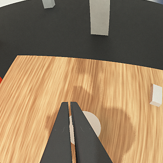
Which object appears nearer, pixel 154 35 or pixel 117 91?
pixel 117 91

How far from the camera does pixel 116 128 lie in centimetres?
24.1

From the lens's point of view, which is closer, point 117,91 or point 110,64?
point 117,91

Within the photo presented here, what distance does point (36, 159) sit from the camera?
203 mm

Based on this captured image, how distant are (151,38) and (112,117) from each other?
7.126 feet

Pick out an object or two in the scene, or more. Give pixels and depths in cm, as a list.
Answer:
- block (156,95): 26.2 cm

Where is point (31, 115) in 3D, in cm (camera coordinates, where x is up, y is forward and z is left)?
(-8.1, 26.1, 11.6)

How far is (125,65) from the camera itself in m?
0.340

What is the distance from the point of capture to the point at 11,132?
235 millimetres

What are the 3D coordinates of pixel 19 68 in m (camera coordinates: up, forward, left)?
(0.044, 0.352, 0.195)

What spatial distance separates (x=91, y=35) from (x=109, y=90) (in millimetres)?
1813

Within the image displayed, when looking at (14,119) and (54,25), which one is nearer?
(14,119)

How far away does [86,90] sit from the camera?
11.73 inches

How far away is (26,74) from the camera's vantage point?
0.334 metres

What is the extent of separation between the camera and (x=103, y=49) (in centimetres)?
170.8

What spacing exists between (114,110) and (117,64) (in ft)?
0.464

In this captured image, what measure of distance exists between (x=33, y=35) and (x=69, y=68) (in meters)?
2.079

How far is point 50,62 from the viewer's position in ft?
1.170
